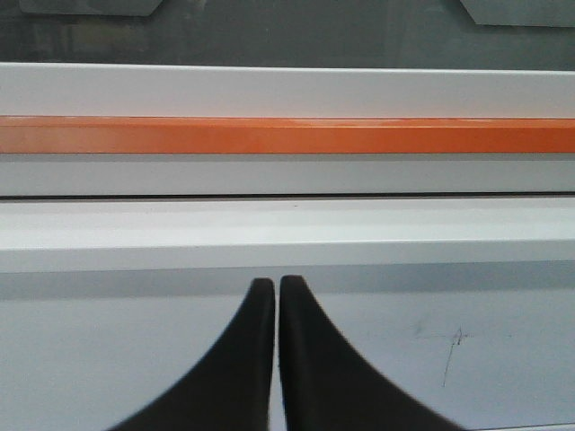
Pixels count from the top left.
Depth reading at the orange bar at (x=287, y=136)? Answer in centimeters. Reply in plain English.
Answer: 32.0 cm, roughly.
